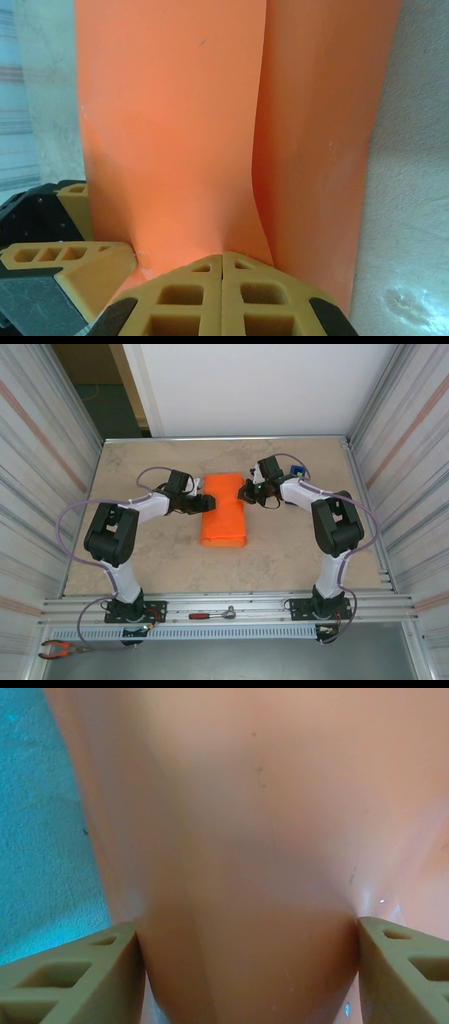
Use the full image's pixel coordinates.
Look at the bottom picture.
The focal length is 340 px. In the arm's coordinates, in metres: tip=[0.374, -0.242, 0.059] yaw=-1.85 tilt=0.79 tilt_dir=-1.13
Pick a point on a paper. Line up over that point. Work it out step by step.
Paper: at (274, 778)
Going straight down, the gripper lands at: (246, 935)
Gap right in the picture ≈ -0.002 m
Gap up in the picture ≈ 0.042 m
Picture right, in the arm's axes = (cos(yaw), sin(yaw)) = (cos(-1.85), sin(-1.85)) = (-0.276, -0.961)
Picture up, in the arm's axes = (-sin(yaw), cos(yaw)) = (0.961, -0.276)
Move = gap right × picture right + gap up × picture up = -0.002 × (-0.276, -0.961) + 0.042 × (0.961, -0.276) = (0.041, -0.010) m
New position = tip + move = (0.374, -0.242) + (0.041, -0.010) = (0.415, -0.252) m
Length of the move = √(0.041² + (-0.010)²) = 0.042 m
Lined up to begin with (within 0.02 m)? 0.042 ≥ 0.02, so no
